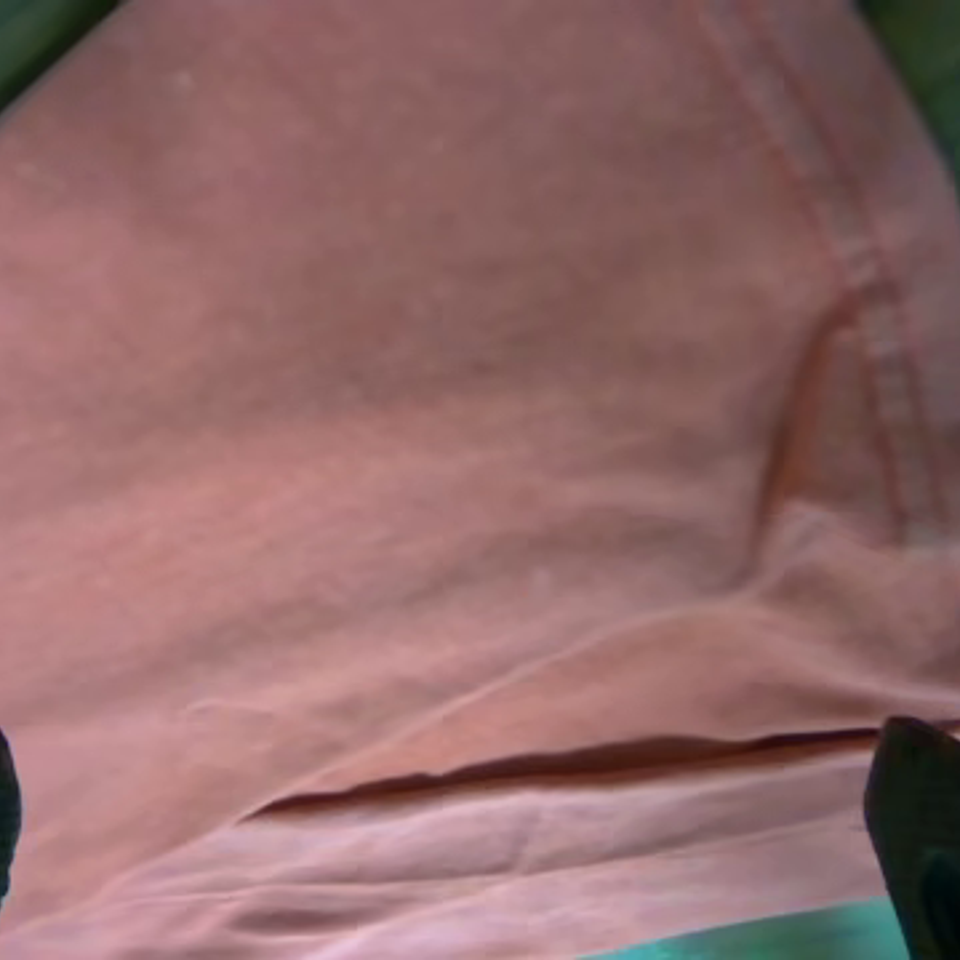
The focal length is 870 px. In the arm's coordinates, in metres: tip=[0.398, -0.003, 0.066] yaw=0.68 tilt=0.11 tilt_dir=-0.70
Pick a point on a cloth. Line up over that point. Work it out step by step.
Cloth: pixel (380, 452)
Going straight down, the gripper lands at: (428, 451)
Error right in the image ≈ -0.009 m
Error up in the image ≈ 0.000 m
Image right, in the arm's axes = (cos(yaw), sin(yaw)) = (cos(0.68), sin(0.68)) = (0.778, 0.629)
Image up, in the arm's axes = (-sin(yaw), cos(yaw)) = (-0.629, 0.778)
Move = error right · image right + error up · image up = -0.009 · (0.778, 0.629) + 0.000 · (-0.629, 0.778) = (-0.007, -0.006) m
New position = tip + move = (0.398, -0.003) + (-0.007, -0.006) = (0.391, -0.009) m
Distance to move = √((-0.007)² + (-0.006)²) = 0.009 m
Lined up to begin with (within 0.02 m)? 0.009 < 0.02, so yes
